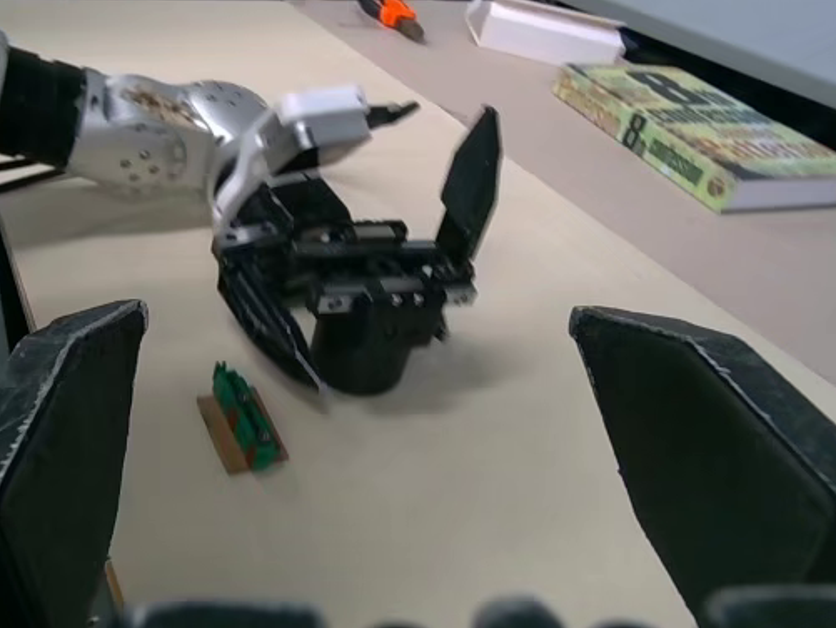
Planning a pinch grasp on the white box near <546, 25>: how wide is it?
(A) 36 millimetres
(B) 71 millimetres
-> B
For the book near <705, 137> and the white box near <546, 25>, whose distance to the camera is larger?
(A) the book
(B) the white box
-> B
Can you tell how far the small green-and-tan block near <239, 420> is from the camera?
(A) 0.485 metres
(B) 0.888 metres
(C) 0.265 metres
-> C
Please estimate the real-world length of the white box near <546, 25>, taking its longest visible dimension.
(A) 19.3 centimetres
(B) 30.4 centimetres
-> A
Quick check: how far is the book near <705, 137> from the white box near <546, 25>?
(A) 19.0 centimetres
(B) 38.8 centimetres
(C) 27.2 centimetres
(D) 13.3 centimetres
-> C
